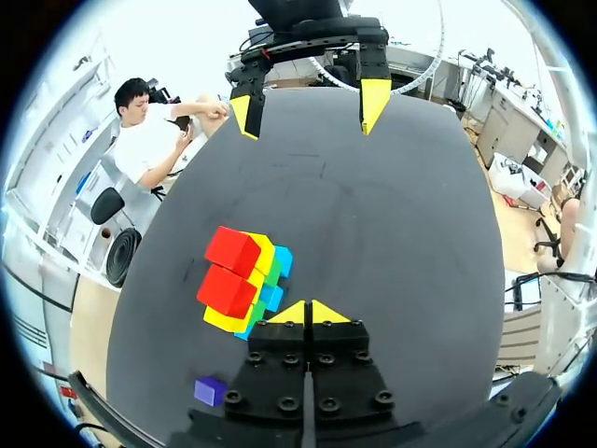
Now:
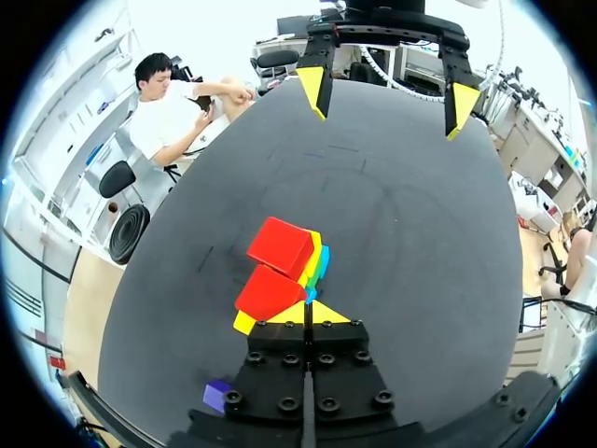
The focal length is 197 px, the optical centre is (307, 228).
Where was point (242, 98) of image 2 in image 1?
[218, 114]
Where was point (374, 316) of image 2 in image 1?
[342, 309]
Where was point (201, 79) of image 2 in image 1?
[178, 100]
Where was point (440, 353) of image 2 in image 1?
[418, 340]
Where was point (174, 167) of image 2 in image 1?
[161, 188]
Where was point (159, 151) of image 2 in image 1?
[145, 174]
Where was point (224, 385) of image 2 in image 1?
[212, 383]
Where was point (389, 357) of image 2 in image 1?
hidden
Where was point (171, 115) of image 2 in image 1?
[152, 138]
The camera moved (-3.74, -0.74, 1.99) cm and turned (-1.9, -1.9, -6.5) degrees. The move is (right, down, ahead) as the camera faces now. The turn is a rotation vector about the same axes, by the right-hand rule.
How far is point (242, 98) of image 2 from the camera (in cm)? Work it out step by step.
Same point in image 1: (218, 114)
Lens distortion: too large to triangulate
Depth ~ 81.1 cm
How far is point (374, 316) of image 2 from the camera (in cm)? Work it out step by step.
Same point in image 1: (342, 309)
Lens distortion: too large to triangulate
Depth ~ 19.5 cm
